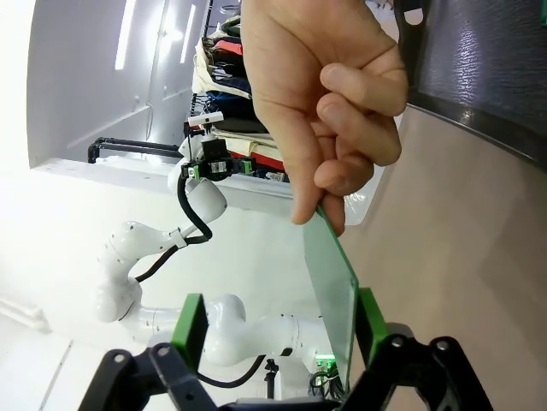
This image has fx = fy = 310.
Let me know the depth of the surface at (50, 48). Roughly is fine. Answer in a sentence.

The distance from the camera to the surface at (50, 48) is 146 centimetres.

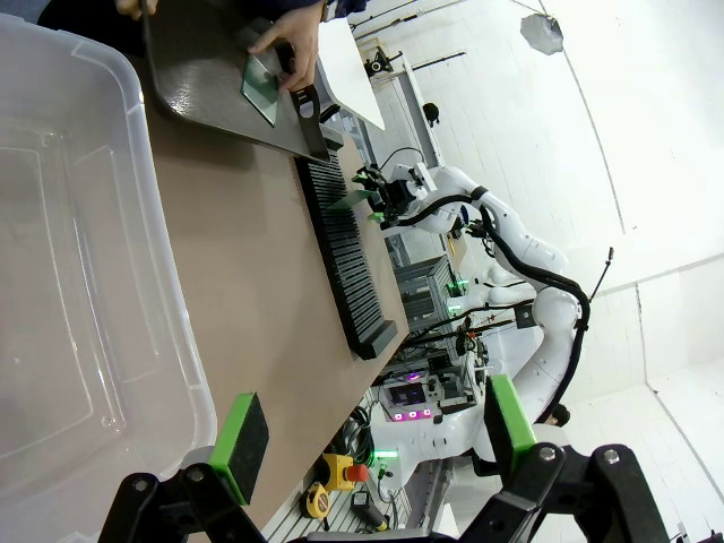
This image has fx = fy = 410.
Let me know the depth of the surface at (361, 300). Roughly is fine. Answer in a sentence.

The distance from the camera to the surface at (361, 300) is 85 centimetres.

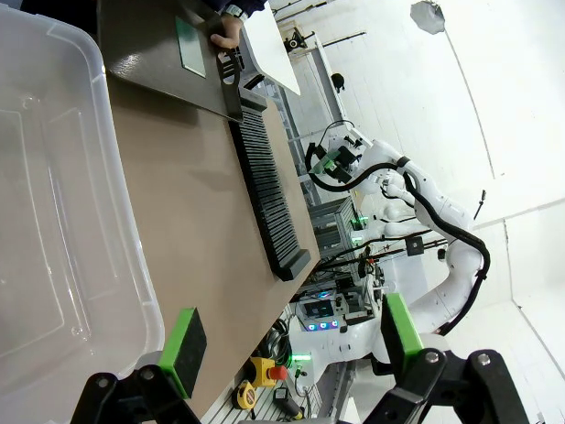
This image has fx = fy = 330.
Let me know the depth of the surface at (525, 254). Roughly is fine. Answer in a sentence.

The distance from the camera to the surface at (525, 254) is 381 centimetres.

